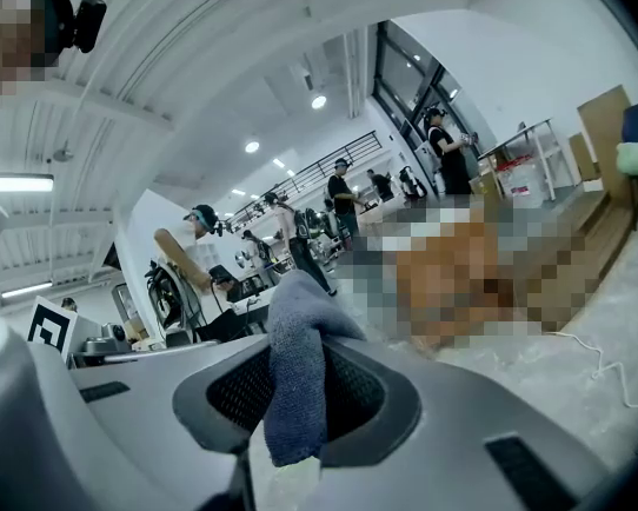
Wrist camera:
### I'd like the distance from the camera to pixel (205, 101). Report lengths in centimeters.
113.6 cm

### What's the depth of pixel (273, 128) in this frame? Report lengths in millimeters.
5922 mm

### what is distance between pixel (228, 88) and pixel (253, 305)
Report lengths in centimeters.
193.3 cm

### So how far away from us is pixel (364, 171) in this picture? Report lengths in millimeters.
6193 mm

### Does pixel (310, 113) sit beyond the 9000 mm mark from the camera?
no

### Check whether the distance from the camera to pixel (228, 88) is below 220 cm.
yes

